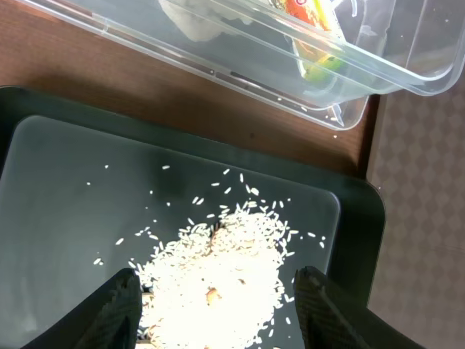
Q1. What's the fingertip-to-target distance if the target is the black tray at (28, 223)? A rough figure will do. Spell it out.
A1. one hundred seventy-three millimetres

